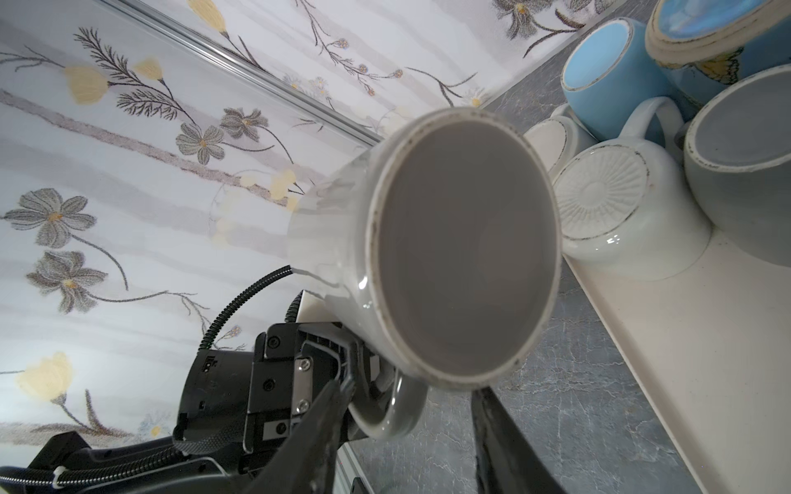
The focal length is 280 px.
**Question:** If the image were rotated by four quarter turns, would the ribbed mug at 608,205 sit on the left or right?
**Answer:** right

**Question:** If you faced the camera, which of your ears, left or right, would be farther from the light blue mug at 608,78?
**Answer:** right

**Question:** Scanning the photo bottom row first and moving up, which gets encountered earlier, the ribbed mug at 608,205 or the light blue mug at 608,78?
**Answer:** the ribbed mug

